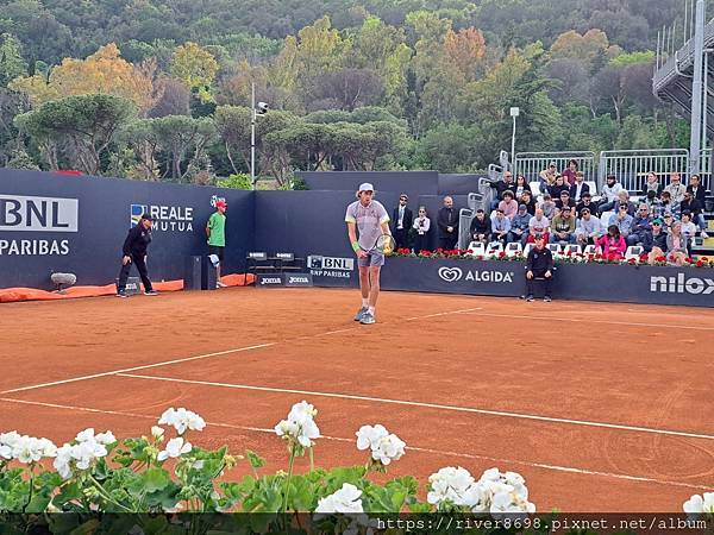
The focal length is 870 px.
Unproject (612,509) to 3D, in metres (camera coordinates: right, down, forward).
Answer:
(1.21, 1.15, 4.16)

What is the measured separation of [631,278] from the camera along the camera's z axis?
19.0 metres

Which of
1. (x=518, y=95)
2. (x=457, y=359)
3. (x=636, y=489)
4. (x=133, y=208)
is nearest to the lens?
(x=636, y=489)

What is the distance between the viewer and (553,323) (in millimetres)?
13273

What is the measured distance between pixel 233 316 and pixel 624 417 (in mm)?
8340

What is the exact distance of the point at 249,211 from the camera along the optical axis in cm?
2439

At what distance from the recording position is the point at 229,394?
6941mm

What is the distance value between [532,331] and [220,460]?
9.63 metres

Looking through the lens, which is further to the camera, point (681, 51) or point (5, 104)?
point (5, 104)

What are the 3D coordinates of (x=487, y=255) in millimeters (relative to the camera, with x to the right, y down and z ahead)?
(3126, -300, 20984)

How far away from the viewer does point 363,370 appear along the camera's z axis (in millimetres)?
8234

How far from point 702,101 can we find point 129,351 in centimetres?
2395

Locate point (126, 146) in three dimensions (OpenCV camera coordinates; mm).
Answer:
(-16740, -8781, 63594)

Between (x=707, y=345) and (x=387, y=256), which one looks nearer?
(x=707, y=345)

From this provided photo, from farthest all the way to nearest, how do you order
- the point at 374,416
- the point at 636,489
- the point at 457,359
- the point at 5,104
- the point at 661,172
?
the point at 5,104 > the point at 661,172 > the point at 457,359 > the point at 374,416 > the point at 636,489

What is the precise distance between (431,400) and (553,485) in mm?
2338

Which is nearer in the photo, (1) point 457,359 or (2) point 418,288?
(1) point 457,359

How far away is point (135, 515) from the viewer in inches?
105

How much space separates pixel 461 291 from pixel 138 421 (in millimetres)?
15535

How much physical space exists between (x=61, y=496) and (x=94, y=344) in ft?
24.7

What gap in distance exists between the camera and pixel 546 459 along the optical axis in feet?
16.8

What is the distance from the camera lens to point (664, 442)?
18.4 ft

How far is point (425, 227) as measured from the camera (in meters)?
23.5
